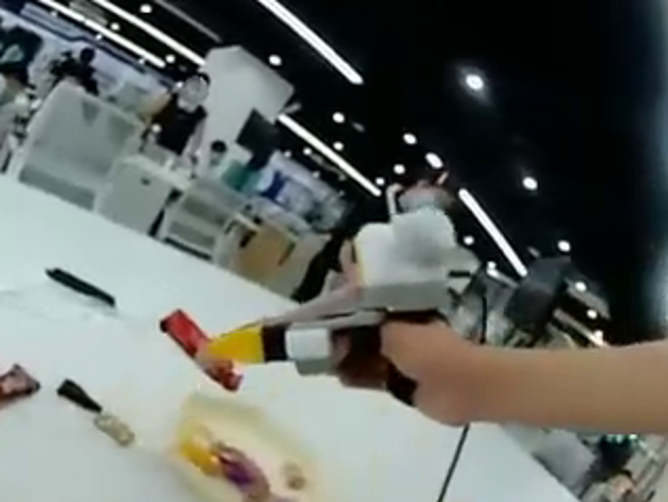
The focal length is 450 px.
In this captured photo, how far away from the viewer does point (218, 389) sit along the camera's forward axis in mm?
592

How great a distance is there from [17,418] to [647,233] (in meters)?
5.025

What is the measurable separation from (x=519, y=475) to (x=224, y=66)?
524.2 centimetres

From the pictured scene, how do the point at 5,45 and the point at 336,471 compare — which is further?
the point at 5,45

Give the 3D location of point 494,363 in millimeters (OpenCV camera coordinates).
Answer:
(118, 78, 304)

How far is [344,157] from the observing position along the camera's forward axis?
17.744ft

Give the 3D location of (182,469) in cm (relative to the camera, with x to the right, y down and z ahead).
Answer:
(-14.0, 20.4, 36.7)

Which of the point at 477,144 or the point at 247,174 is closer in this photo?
the point at 247,174

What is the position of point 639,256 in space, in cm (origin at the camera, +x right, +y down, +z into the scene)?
(348.4, -7.0, 422.1)

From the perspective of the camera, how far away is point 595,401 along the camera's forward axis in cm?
28.6

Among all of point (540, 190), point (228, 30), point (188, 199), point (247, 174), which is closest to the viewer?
point (188, 199)

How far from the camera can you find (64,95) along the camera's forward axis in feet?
5.109

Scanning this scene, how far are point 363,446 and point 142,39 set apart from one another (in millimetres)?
5853

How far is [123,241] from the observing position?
3.185 feet

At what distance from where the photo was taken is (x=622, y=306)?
16.801 ft

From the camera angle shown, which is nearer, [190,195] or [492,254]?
[190,195]

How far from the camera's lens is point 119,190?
101.46 inches

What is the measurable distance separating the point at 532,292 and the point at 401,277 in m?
2.161

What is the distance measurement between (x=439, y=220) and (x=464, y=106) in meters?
4.400

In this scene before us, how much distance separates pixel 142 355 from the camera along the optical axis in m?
0.543

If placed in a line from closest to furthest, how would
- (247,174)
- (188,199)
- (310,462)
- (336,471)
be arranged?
(310,462) < (336,471) < (188,199) < (247,174)

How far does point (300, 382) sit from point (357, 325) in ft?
1.792

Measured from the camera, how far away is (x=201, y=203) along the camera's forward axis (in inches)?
121.93
